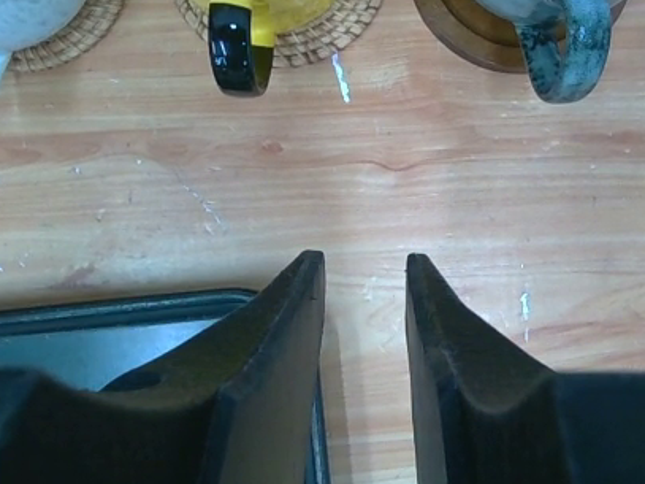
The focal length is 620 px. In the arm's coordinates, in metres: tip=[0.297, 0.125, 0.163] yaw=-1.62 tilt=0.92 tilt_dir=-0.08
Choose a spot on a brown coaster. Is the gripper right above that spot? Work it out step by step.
Brown coaster: pixel (311, 43)
Going straight down, the gripper lands at: (362, 246)
Offset right in the image ≈ -0.025 m
Offset up in the image ≈ 0.096 m
Image right, in the arm's axes = (cos(yaw), sin(yaw)) = (cos(-1.62), sin(-1.62)) = (-0.049, -0.999)
Image up, in the arm's axes = (-sin(yaw), cos(yaw)) = (0.999, -0.049)
Move = offset right × image right + offset up × image up = -0.025 × (-0.049, -0.999) + 0.096 × (0.999, -0.049) = (0.097, 0.020) m
Goal = tip + move = (0.297, 0.125) + (0.097, 0.020) = (0.394, 0.145) m
Distance to move = √(0.097² + 0.020²) = 0.099 m
Lined up (within 0.02 m)? 0.099 ≥ 0.02, so no
